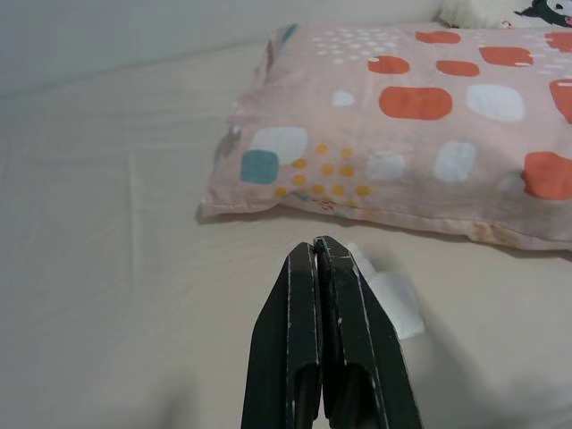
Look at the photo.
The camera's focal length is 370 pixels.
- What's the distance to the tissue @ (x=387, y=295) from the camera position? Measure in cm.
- I'd say 40 cm.
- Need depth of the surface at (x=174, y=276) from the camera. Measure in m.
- About 0.46 m.
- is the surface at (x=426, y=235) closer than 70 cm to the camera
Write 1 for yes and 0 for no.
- 1
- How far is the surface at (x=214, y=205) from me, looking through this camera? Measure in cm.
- 46 cm, roughly.
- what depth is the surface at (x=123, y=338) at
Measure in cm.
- Depth: 42 cm.
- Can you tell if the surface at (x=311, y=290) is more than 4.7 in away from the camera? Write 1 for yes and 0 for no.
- 0
